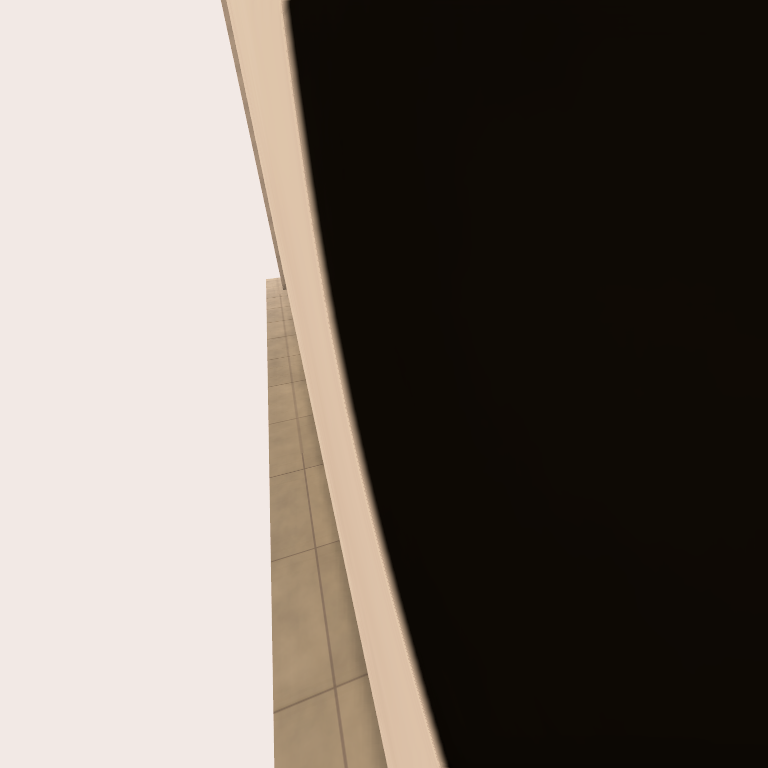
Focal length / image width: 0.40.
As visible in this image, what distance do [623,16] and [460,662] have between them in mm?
399

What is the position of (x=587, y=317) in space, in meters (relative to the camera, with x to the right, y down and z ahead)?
(0.059, -0.019, 0.096)

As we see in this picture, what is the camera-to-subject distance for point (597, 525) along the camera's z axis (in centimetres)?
10.8

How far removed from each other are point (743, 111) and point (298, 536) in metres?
1.23

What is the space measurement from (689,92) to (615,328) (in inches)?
1.90

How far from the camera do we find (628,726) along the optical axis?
11.3 centimetres

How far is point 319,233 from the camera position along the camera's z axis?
63.2cm

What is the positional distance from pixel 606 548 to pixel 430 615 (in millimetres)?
340

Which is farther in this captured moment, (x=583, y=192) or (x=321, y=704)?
(x=321, y=704)

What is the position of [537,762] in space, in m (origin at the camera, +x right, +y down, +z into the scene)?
(0.087, 0.214, 0.186)

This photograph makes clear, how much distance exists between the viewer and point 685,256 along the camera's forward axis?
0.228ft

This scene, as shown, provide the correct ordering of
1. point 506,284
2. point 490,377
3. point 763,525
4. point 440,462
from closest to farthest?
1. point 763,525
2. point 506,284
3. point 490,377
4. point 440,462

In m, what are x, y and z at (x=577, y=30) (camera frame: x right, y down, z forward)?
(0.048, -0.088, 0.082)

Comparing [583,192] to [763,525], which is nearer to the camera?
[763,525]

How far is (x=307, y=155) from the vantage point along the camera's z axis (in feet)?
1.89

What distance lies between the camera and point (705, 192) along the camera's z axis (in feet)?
0.21

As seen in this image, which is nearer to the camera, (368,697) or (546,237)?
(546,237)

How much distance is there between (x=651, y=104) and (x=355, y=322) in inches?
15.66

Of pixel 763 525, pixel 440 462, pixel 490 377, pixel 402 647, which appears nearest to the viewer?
pixel 402 647

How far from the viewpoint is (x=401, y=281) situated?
0.793ft

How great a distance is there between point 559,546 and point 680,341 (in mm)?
92

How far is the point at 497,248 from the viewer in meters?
0.13

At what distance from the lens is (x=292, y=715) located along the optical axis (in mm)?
730
